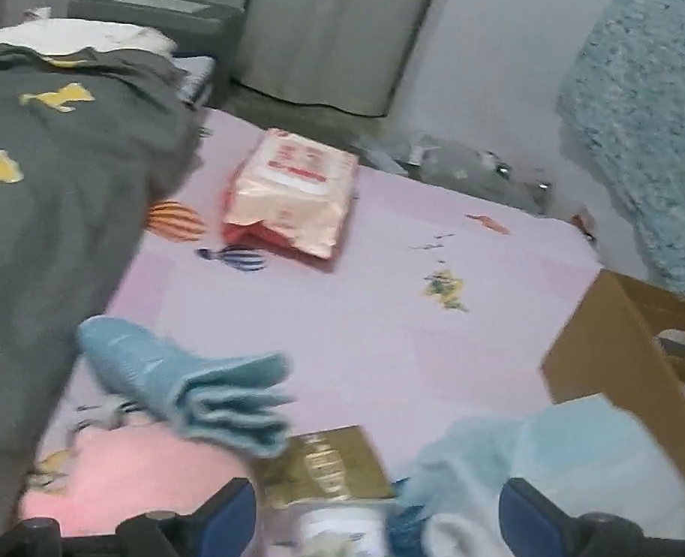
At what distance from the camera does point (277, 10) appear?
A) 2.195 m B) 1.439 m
A
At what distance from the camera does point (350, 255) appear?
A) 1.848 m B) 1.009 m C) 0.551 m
C
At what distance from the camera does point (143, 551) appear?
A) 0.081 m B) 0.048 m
A
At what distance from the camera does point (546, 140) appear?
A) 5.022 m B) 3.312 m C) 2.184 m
C
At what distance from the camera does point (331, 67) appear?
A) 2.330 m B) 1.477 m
A
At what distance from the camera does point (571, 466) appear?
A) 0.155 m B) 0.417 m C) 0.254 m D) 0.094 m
C
